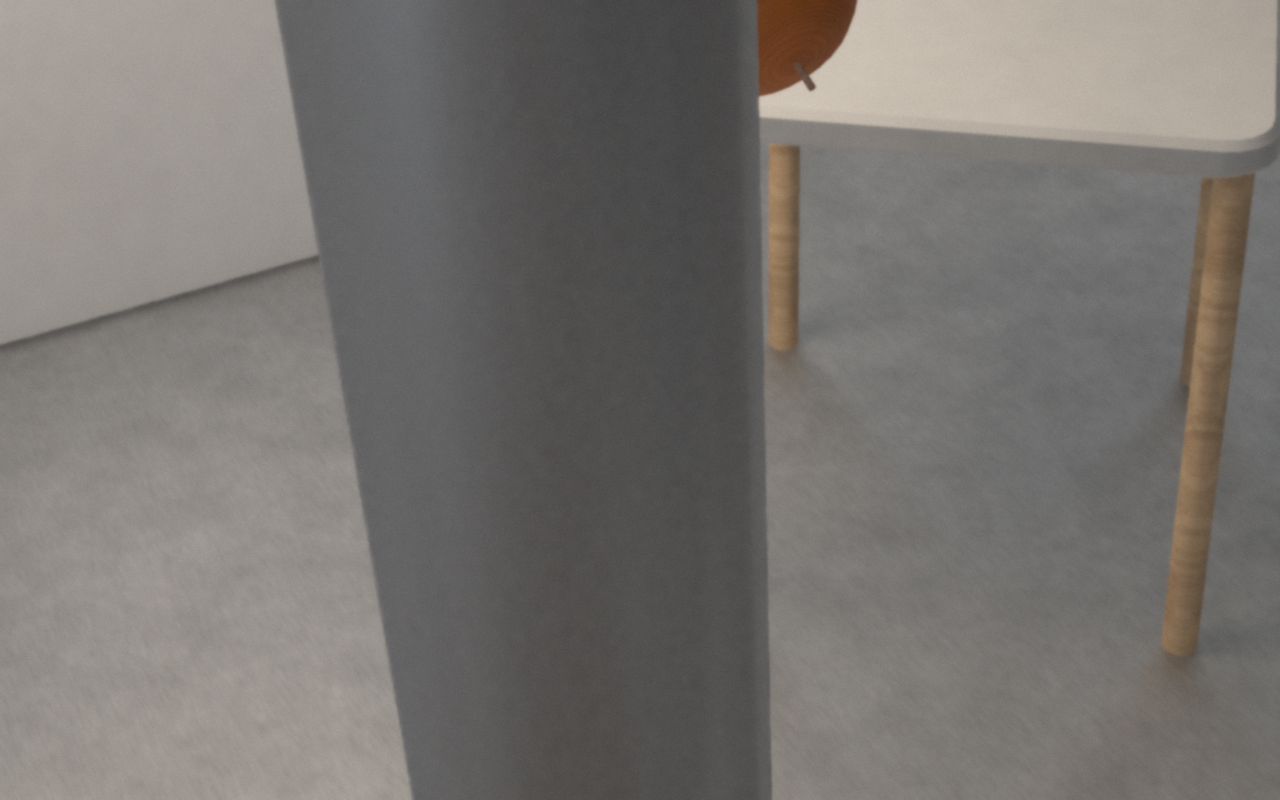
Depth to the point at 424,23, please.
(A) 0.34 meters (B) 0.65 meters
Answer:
A
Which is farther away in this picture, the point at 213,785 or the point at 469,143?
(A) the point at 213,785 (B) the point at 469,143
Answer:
A
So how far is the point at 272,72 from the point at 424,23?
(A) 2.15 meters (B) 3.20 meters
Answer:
A
